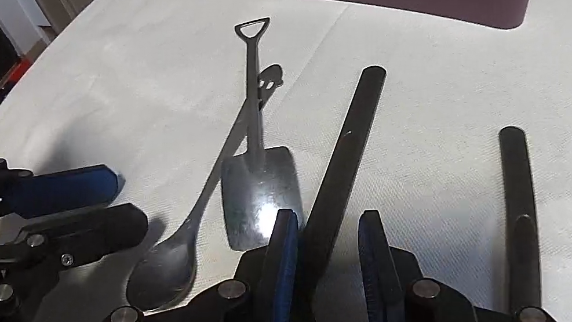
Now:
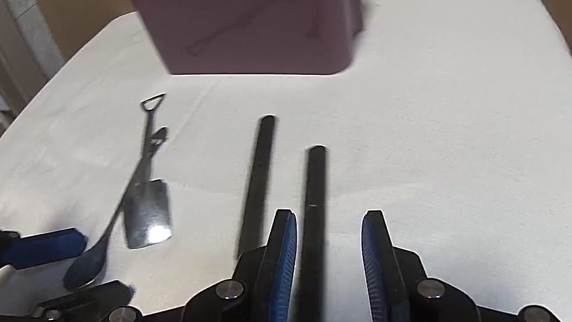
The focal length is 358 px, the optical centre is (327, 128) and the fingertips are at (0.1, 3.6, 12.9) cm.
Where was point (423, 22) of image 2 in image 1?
out of view
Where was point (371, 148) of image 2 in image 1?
out of view
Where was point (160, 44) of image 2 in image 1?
out of view
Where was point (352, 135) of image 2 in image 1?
[548, 117]
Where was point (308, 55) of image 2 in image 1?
out of view
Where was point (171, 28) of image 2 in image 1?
out of view
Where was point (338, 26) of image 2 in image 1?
out of view
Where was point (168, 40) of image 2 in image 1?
out of view
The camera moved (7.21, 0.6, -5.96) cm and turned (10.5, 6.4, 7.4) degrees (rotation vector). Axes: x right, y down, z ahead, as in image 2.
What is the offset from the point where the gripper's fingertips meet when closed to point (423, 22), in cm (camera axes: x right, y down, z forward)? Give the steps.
Same point in image 1: out of view, so can't triangulate
Depth by eye ≈ 29.8 cm
Right of the camera ≈ 8.5 cm
Down from the camera ≈ -9.4 cm
From the fingertips = (right, down, depth) - fingertips = (8.5, -9.4, 29.8) - (0.1, 3.6, 12.9) = (8.4, -13.0, 16.9) cm
If I closed now, would that point be between the fingertips? no
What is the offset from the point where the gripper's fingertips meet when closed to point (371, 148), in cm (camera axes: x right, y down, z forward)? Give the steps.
Same point in image 1: out of view, so can't triangulate
Depth by eye ≈ 20.3 cm
Right of the camera = (x - centre x) · depth / focal length = (371 - 327) · 20.3 / 358 = 2.5 cm
Down from the camera = (y - centre y) · depth / focal length = (148 - 128) · 20.3 / 358 = 1.1 cm
From the fingertips = (right, down, depth) - fingertips = (2.5, 1.1, 20.3) - (0.1, 3.6, 12.9) = (2.4, -2.5, 7.4) cm
If I closed now, would that point be between the fingertips? no
